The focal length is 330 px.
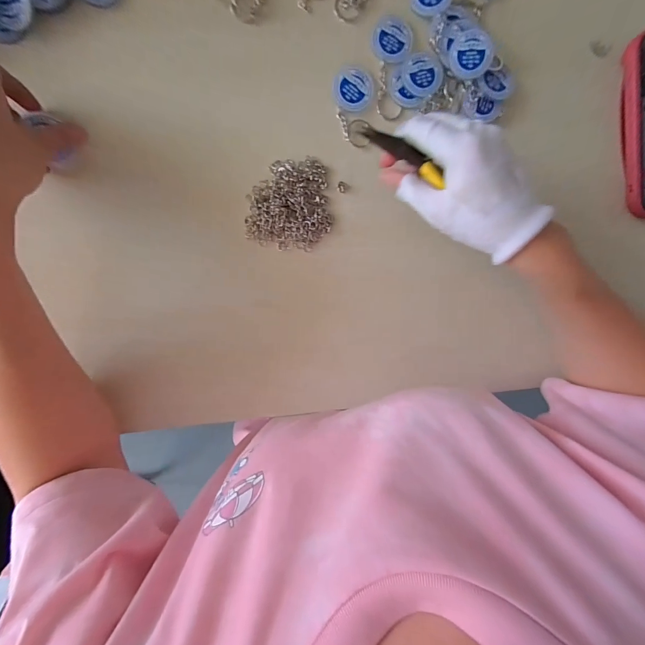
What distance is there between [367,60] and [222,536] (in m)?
0.394

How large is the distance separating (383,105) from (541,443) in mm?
305

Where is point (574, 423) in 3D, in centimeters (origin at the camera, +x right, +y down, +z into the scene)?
(19.5, 7.9, 25.4)

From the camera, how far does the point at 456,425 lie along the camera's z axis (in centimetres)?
22.5

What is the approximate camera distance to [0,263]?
0.205m

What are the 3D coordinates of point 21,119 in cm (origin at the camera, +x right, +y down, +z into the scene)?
(-24.0, -16.2, 26.1)

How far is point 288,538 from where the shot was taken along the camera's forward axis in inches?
7.57

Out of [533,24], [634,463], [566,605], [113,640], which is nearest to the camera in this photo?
[566,605]

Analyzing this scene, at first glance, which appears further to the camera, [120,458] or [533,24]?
[533,24]

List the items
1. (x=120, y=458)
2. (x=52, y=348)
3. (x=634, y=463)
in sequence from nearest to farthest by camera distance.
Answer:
(x=634, y=463), (x=52, y=348), (x=120, y=458)

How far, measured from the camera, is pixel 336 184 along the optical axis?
307 mm

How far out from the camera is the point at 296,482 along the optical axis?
0.223 m

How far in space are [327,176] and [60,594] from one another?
1.159ft

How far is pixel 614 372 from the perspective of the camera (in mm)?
300

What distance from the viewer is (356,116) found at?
302 mm

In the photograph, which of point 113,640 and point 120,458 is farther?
point 120,458

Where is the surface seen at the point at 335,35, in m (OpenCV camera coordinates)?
(0.011, -0.257, 0.294)

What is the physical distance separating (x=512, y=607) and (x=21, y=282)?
0.332 metres

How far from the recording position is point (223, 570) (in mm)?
187

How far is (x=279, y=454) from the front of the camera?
0.825 feet

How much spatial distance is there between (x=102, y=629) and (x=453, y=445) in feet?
0.741

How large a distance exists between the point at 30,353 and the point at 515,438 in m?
0.338

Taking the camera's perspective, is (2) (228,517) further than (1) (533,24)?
No
